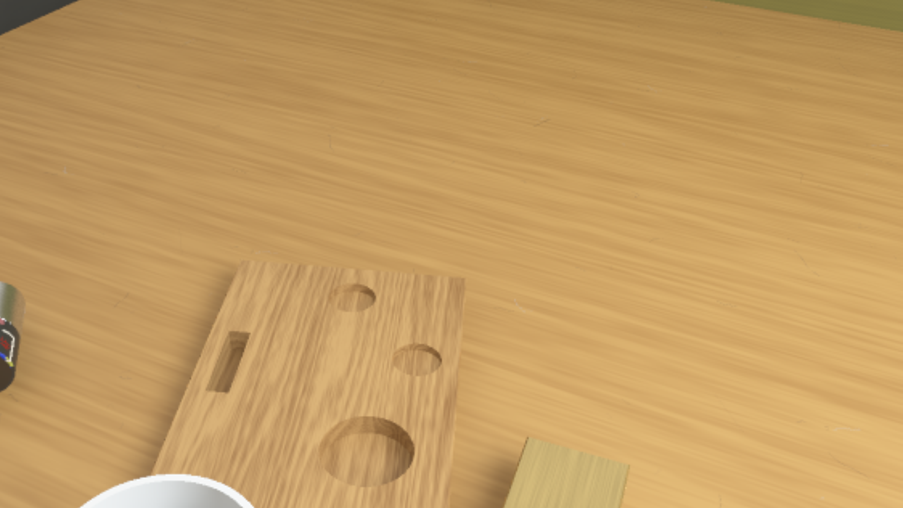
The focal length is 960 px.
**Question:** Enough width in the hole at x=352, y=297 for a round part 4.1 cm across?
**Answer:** nope

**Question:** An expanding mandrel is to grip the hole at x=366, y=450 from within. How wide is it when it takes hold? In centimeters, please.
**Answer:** approx. 3.8 cm

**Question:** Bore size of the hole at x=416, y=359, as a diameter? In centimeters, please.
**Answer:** approx. 2.2 cm

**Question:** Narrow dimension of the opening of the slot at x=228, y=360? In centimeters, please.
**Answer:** approx. 1.0 cm

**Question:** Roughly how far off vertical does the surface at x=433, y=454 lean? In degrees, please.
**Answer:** approx. 90 degrees

